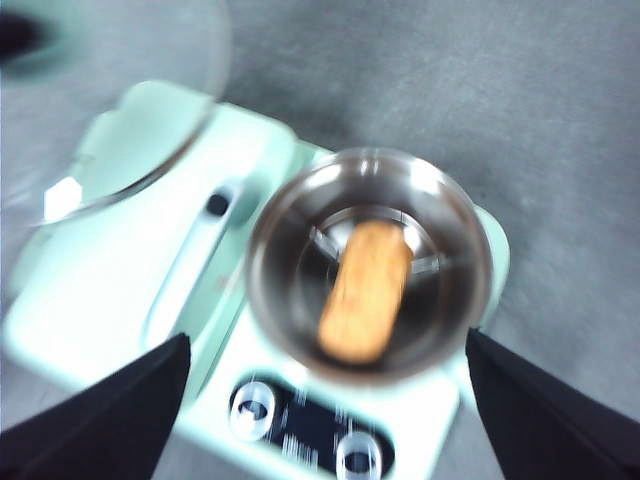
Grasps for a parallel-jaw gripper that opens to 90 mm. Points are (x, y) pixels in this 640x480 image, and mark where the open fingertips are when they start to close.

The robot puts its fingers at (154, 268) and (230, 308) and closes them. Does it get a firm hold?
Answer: Yes

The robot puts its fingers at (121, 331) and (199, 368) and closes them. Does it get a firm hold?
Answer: No

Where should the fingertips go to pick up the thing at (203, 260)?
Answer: [[172, 252], [230, 290]]

